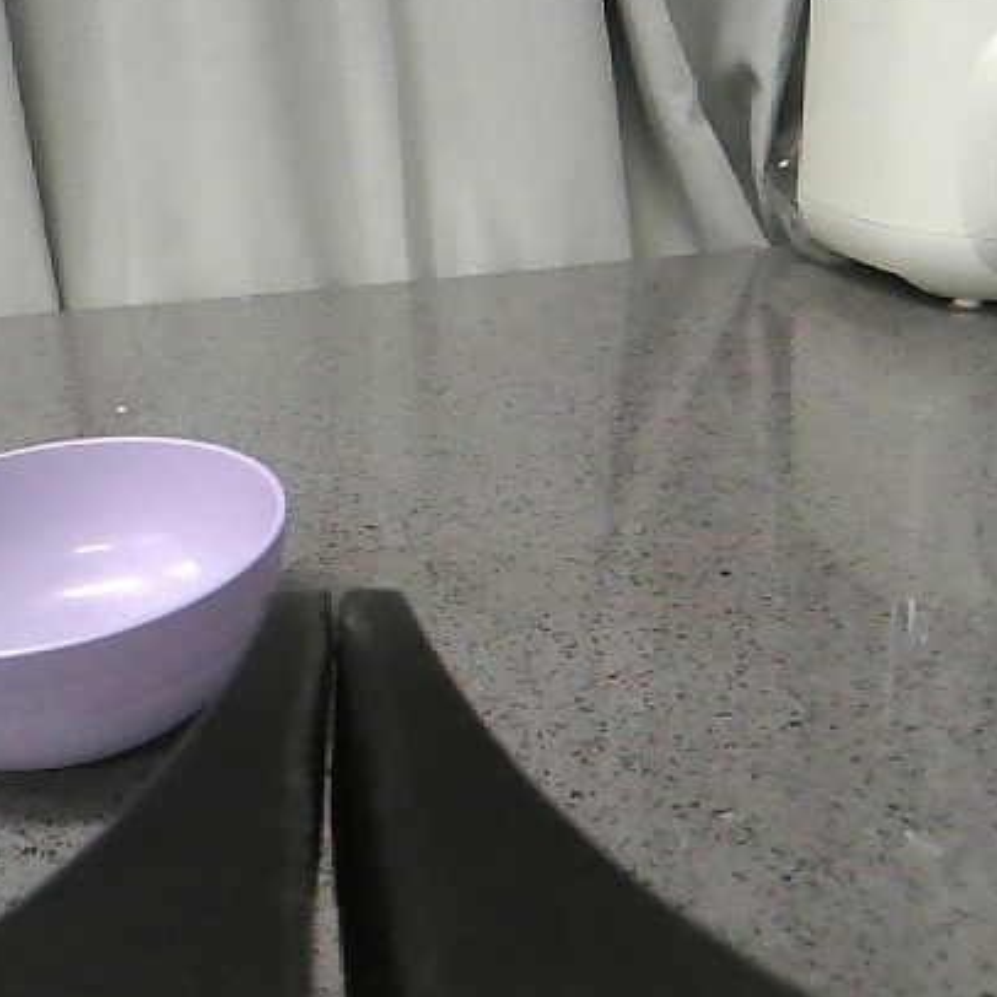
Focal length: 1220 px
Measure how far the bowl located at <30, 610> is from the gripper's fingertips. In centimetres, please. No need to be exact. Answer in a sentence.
Distance from the claw tips to the bowl located at <30, 610> is estimated at 29cm.
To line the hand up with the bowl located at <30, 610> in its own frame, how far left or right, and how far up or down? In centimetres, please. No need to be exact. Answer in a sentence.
The sideways and vertical offset from the gripper's axis to the bowl located at <30, 610> is 9cm left and 14cm down.
